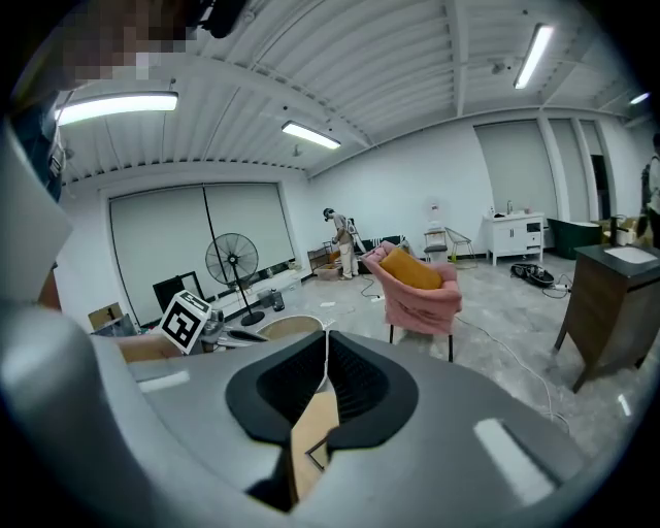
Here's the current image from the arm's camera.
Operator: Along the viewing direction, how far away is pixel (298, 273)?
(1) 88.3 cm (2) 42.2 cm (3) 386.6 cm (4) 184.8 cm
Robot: 3
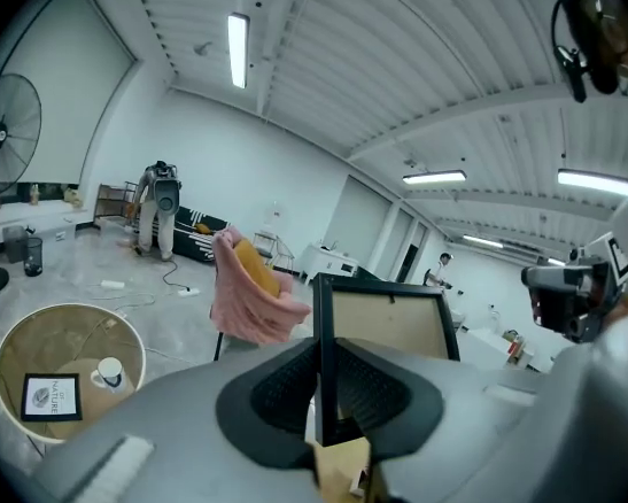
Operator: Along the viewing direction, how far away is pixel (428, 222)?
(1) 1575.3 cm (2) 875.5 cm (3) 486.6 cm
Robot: 3
